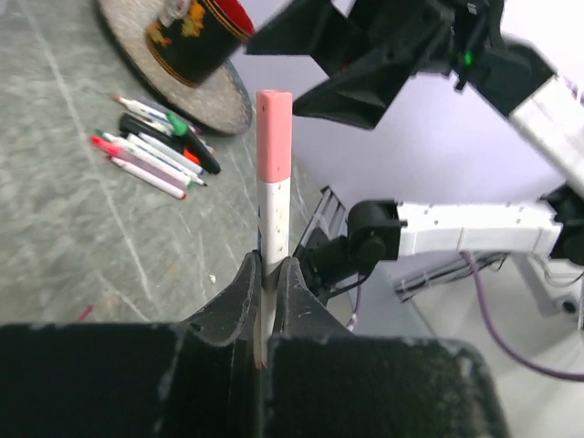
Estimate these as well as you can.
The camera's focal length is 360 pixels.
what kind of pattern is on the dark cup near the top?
orange and yellow leaves or flowers
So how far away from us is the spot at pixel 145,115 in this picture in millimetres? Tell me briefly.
Depth: 407mm.
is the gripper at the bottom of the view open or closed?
it's closed around a white marker with a pinkish-red end.
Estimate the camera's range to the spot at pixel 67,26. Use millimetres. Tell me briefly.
382mm.
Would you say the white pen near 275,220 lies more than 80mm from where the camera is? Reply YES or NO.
YES
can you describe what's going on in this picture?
a gripper holds up a white and pinkish-red marker over a grey table with a pile of markers and a patterned cup on a round tray, while another robot arm reaches in from the right.
